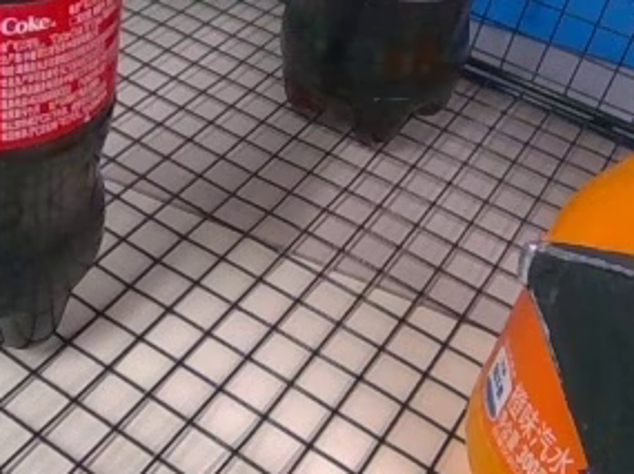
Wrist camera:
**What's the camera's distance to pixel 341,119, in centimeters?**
32.1 cm

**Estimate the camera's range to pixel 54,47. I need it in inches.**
7.0 in

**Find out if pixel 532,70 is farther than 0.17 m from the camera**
yep

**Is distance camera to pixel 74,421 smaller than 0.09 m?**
nope

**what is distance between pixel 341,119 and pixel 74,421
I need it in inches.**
6.1 in

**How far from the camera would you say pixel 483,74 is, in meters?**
0.358 m

